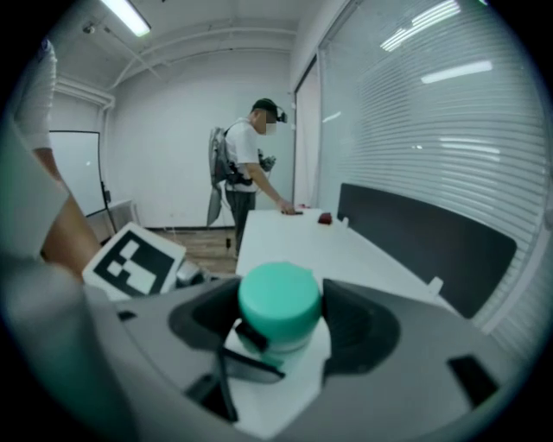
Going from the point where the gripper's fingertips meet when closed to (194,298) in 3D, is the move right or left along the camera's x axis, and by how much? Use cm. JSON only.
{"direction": "left", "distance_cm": 3.4}

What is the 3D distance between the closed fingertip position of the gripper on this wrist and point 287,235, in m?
0.540

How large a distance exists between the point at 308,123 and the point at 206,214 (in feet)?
7.834

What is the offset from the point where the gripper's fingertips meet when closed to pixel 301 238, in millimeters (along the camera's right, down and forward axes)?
(113, 47, 503)

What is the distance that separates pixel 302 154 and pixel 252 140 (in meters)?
1.577

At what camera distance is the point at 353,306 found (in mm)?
54

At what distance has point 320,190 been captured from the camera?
1106 mm

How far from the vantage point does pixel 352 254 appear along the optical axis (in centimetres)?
48.3

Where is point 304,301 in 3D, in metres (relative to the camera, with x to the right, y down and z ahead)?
(0.016, 0.054, 0.074)

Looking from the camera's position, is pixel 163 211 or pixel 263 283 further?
pixel 163 211

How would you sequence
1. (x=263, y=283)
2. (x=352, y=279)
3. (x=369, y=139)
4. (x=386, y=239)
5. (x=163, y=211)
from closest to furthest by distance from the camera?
(x=263, y=283) < (x=352, y=279) < (x=386, y=239) < (x=369, y=139) < (x=163, y=211)

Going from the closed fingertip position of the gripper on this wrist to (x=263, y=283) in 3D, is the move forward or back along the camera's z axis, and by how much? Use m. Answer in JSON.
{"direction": "back", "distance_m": 0.023}

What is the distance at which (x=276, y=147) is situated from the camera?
1.870 m

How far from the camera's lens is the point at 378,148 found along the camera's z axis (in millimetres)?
481

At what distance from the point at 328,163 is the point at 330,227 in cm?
52.6

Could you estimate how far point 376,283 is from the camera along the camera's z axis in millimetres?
327

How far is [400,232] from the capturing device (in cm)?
38.7

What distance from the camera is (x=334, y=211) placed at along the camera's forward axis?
2.948 ft

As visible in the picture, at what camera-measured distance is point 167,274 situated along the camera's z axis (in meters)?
0.084

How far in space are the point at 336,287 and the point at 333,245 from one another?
0.522m

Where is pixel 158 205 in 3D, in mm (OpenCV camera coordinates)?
(-2424, -238, 2039)

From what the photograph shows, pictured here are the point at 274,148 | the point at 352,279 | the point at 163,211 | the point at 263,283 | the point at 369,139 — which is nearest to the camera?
the point at 263,283

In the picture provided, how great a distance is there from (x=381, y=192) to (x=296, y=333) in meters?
0.610

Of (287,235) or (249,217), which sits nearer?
(287,235)

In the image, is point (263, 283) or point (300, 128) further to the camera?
point (300, 128)

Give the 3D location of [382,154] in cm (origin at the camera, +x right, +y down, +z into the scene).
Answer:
(46.7, -28.7, 46.7)

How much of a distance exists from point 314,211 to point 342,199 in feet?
0.960
